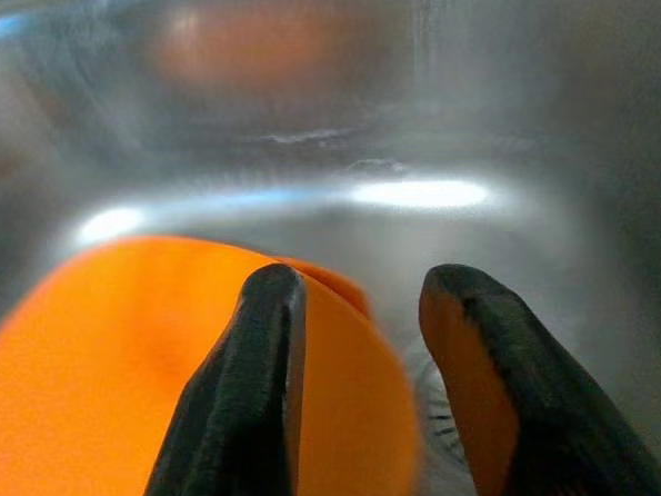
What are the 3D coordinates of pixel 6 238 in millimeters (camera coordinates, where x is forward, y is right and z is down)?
(338, -245, -7)

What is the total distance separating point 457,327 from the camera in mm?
82

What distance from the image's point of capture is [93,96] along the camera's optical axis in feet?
1.01

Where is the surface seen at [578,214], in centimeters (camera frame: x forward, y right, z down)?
(27.8, 15.4, -2.1)

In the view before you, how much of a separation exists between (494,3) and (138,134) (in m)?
0.26

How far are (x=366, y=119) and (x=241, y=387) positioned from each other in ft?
0.91

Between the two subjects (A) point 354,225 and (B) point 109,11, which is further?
(A) point 354,225

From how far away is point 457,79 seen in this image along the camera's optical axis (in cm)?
27.8

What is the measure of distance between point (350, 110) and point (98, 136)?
0.621 feet

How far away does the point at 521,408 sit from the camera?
0.200 ft

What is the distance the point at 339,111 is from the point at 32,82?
0.672ft

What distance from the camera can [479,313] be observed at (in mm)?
75

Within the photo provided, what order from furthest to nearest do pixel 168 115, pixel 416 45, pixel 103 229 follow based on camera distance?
pixel 103 229
pixel 168 115
pixel 416 45

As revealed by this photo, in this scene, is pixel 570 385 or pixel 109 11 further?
pixel 109 11

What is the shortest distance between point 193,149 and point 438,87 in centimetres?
18.5

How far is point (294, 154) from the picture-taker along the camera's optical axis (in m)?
0.34

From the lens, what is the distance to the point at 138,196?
1.220ft

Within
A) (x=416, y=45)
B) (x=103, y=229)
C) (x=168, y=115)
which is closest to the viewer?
(x=416, y=45)

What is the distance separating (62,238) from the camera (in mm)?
362

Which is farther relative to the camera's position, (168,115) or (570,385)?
(168,115)

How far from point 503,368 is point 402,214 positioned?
276 mm

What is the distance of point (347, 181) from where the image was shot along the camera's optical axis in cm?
34.8

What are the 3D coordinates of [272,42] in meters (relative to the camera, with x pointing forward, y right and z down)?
(0.277, -0.036, -0.127)
